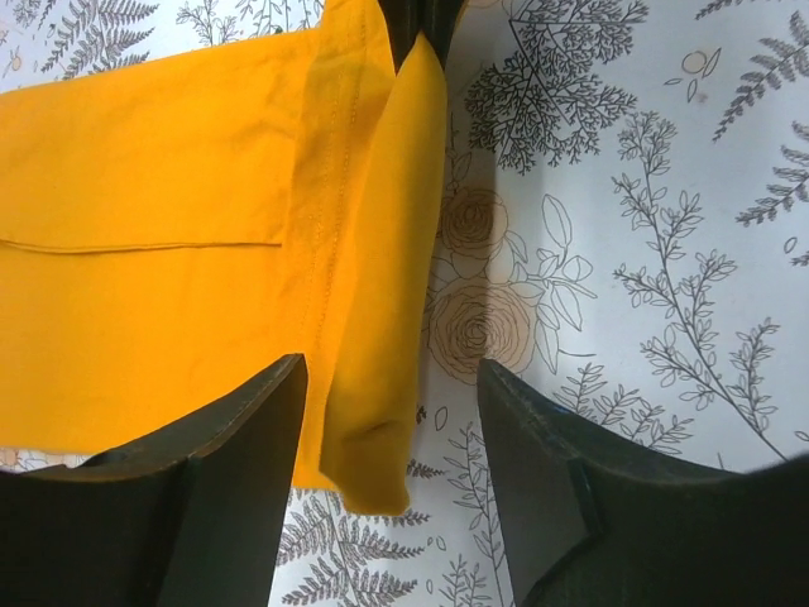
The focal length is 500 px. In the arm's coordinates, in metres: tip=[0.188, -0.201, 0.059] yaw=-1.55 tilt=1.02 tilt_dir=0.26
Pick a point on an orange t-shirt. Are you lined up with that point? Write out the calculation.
Orange t-shirt: pixel (166, 228)
Spot straight below the gripper: (393, 367)
Gap right in the image ~ -0.131 m
Gap up in the image ~ 0.065 m
Image right, in the arm's axes = (cos(yaw), sin(yaw)) = (cos(-1.55), sin(-1.55)) = (0.021, -1.000)
Image up, in the arm's axes = (-sin(yaw), cos(yaw)) = (1.000, 0.021)
Move = gap right * image right + gap up * image up = -0.131 * (0.021, -1.000) + 0.065 * (1.000, 0.021) = (0.062, 0.132) m
Goal = tip + move = (0.188, -0.201) + (0.062, 0.132) = (0.250, -0.069) m
Length of the move = sqrt(0.062**2 + 0.132**2) = 0.146 m
Lined up (within 0.02 m)? 0.146 >= 0.02, so no
